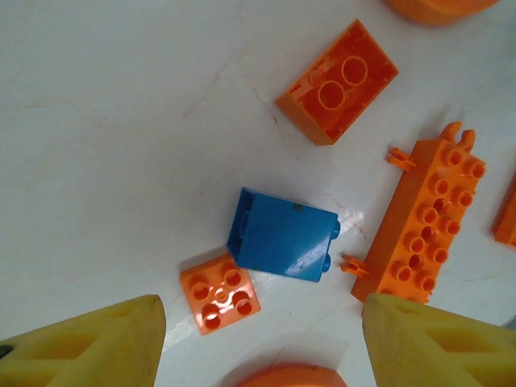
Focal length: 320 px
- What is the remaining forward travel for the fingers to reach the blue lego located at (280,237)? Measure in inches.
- 1.7 inches along the approach axis.
